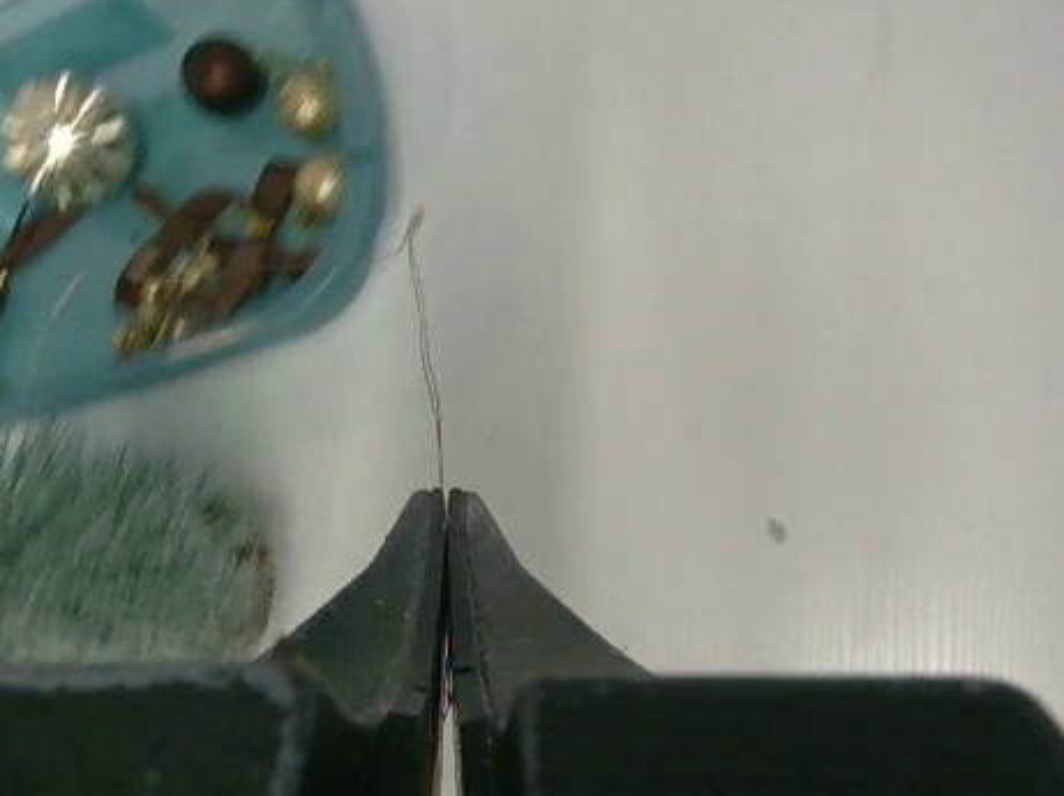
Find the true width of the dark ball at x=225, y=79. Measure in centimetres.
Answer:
roughly 5 centimetres
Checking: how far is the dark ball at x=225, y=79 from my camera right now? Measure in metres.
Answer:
roughly 0.52 metres
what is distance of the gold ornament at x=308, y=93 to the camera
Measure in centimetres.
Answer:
roughly 51 centimetres
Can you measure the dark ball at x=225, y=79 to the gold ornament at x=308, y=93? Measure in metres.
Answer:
roughly 0.05 metres
